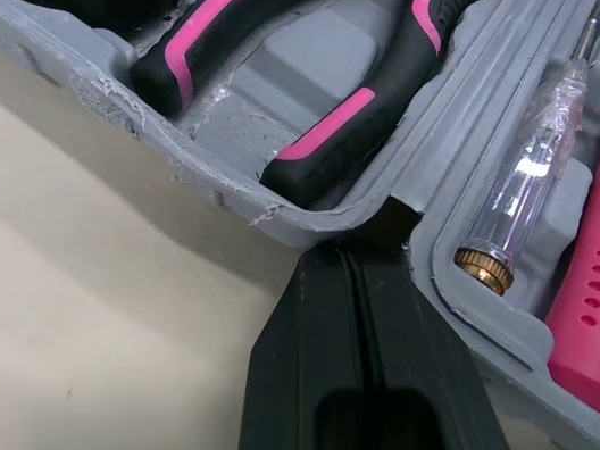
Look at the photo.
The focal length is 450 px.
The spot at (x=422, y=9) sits 4 inches from the camera.
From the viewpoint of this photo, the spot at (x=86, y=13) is 4 inches away.
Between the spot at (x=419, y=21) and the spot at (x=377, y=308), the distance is 3 inches.
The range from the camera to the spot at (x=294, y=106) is 4 inches.
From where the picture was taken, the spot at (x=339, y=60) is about 4 inches away.
